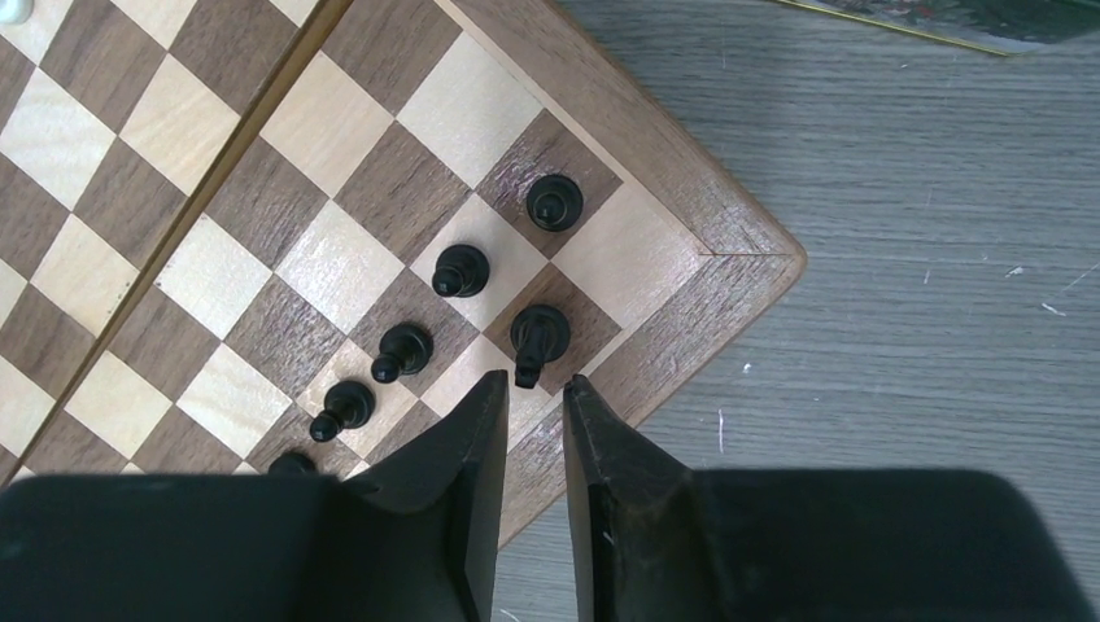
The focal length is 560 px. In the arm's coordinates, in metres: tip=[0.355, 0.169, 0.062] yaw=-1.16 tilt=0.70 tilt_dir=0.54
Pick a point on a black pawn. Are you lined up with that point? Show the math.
Black pawn: pixel (459, 277)
Spot straight below the gripper: (533, 382)
Error right in the image ≈ -0.019 m
Error up in the image ≈ 0.028 m
Image right, in the arm's axes = (cos(yaw), sin(yaw)) = (cos(-1.16), sin(-1.16)) = (0.399, -0.917)
Image up, in the arm's axes = (-sin(yaw), cos(yaw)) = (0.917, 0.399)
Move = error right × image right + error up × image up = -0.019 × (0.399, -0.917) + 0.028 × (0.917, 0.399) = (0.018, 0.029) m
Target = tip + move = (0.355, 0.169) + (0.018, 0.029) = (0.373, 0.198) m
Length of the move = √(0.018² + 0.029²) = 0.034 m
Lined up (within 0.02 m)? 0.034 ≥ 0.02, so no
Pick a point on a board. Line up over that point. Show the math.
Board: pixel (135, 77)
Spot straight below the gripper: (533, 382)
Error right in the image ≈ -0.118 m
Error up in the image ≈ 0.085 m
Image right, in the arm's axes = (cos(yaw), sin(yaw)) = (cos(-1.16), sin(-1.16)) = (0.399, -0.917)
Image up, in the arm's axes = (-sin(yaw), cos(yaw)) = (0.917, 0.399)
Move = error right × image right + error up × image up = -0.118 × (0.399, -0.917) + 0.085 × (0.917, 0.399) = (0.031, 0.142) m
Target = tip + move = (0.355, 0.169) + (0.031, 0.142) = (0.386, 0.311) m
Length of the move = √(0.031² + 0.142²) = 0.145 m
Already lined up (within 0.02 m)? 0.145 ≥ 0.02, so no
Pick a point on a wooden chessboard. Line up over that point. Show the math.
Wooden chessboard: pixel (455, 97)
Spot straight below the gripper: (533, 382)
Error right in the image ≈ -0.023 m
Error up in the image ≈ 0.077 m
Image right, in the arm's axes = (cos(yaw), sin(yaw)) = (cos(-1.16), sin(-1.16)) = (0.399, -0.917)
Image up, in the arm's axes = (-sin(yaw), cos(yaw)) = (0.917, 0.399)
Move = error right × image right + error up × image up = -0.023 × (0.399, -0.917) + 0.077 × (0.917, 0.399) = (0.061, 0.052) m
Target = tip + move = (0.355, 0.169) + (0.061, 0.052) = (0.416, 0.221) m
Length of the move = √(0.061² + 0.052²) = 0.080 m
Already lined up (within 0.02 m)? 0.080 ≥ 0.02, so no
